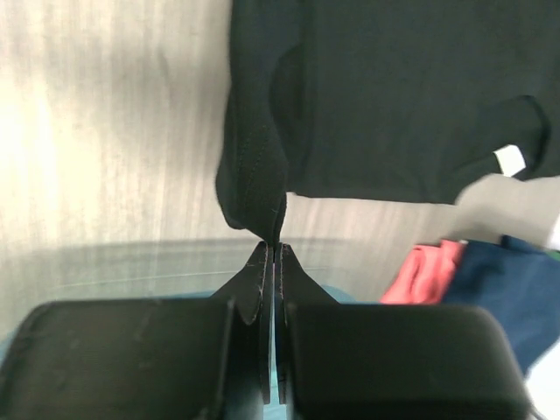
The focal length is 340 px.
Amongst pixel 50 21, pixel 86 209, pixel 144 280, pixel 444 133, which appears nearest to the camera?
pixel 50 21

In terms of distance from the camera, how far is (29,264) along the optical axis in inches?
9.35

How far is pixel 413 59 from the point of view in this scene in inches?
11.27

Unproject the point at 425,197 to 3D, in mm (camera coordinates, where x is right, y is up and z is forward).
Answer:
(151, 13, 358)

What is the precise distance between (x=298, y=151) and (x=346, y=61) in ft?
0.258

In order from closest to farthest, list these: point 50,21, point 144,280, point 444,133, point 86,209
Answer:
1. point 50,21
2. point 86,209
3. point 144,280
4. point 444,133

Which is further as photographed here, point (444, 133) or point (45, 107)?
point (444, 133)

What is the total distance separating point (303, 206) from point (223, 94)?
0.118 m

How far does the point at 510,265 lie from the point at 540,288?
0.062 metres

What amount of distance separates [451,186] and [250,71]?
0.822 ft

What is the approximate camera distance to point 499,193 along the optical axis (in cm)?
41.4

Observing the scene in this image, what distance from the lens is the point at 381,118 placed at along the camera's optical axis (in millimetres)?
298

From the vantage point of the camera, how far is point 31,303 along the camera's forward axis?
249mm

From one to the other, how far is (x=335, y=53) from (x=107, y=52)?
158mm

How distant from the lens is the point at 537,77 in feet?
1.150

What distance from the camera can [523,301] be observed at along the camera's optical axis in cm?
35.7

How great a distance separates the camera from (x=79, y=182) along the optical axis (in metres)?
0.229

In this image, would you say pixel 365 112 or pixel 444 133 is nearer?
pixel 365 112

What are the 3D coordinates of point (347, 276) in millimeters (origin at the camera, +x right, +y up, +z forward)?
(71, -71, 365)

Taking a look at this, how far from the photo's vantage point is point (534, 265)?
34.8cm

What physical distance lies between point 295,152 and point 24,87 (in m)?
0.182

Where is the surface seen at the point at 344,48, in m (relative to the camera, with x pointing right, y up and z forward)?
(0.048, 0.123, 0.260)

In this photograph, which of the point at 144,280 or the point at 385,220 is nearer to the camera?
the point at 144,280
